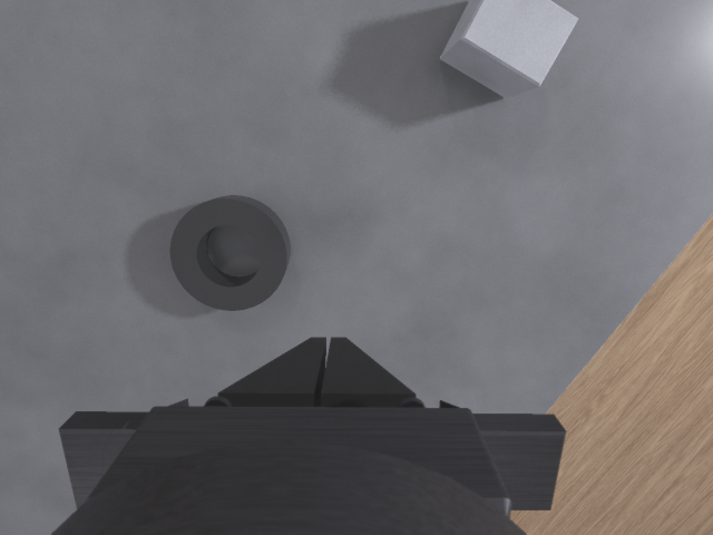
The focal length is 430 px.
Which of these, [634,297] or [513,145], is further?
[634,297]

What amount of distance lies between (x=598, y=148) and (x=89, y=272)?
0.932 feet

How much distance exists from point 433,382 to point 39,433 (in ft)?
0.786

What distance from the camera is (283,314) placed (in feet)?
0.803

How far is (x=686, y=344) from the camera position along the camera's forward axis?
50.64 inches

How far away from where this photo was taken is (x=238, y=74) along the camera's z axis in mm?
212

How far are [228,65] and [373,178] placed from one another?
0.091 metres

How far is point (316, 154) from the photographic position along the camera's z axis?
0.223m

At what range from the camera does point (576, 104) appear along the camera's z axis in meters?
0.223

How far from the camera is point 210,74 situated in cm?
21.1

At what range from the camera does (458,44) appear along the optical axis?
18.3 cm

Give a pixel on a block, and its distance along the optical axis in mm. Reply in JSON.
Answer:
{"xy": [508, 42], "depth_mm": 177}

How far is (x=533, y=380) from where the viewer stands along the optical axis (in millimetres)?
263

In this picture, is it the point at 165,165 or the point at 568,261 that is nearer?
the point at 165,165

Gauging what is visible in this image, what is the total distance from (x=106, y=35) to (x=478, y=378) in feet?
0.888

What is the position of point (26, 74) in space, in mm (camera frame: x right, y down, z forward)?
(-160, -94, 207)

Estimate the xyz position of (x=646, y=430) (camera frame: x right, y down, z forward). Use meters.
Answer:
(0.924, 0.519, 1.358)
